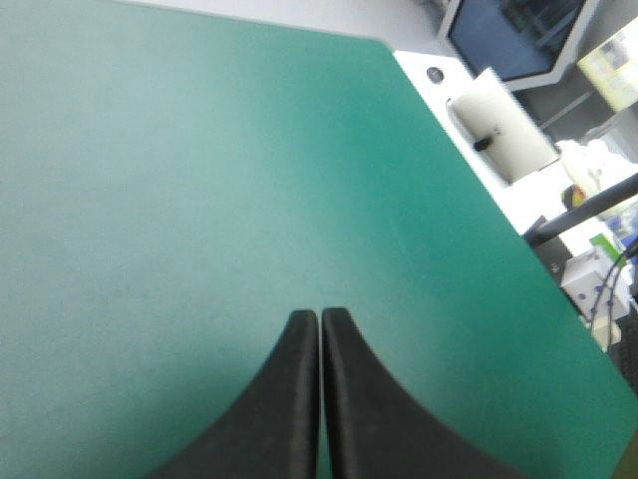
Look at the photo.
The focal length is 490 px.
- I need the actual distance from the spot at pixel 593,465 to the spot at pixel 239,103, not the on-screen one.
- ~55.9cm
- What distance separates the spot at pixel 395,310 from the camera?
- ~49.2cm
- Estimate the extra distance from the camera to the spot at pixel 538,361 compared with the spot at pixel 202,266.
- ~23.2cm
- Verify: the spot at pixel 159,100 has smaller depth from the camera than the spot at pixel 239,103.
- yes
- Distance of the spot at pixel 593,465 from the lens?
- ~55.5cm
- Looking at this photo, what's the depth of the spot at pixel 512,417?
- ~51.3cm
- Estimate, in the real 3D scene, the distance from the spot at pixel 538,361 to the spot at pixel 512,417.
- ~12.3cm
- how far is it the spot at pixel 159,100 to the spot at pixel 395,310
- ~30.1cm
